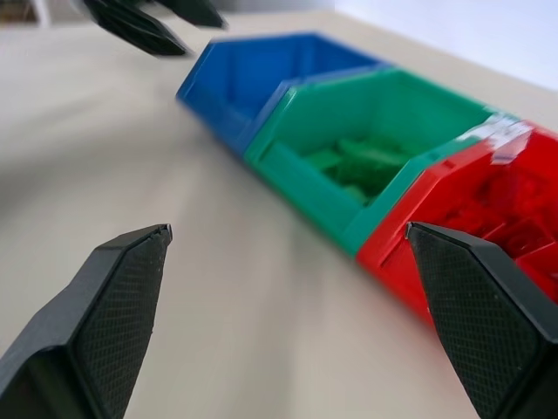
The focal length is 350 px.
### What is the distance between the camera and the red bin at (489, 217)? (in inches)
About 9.0 inches.

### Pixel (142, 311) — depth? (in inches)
About 3.1 inches.

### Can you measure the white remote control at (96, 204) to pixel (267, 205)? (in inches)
Not in the image.

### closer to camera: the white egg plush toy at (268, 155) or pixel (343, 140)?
No white egg plush toy in view.

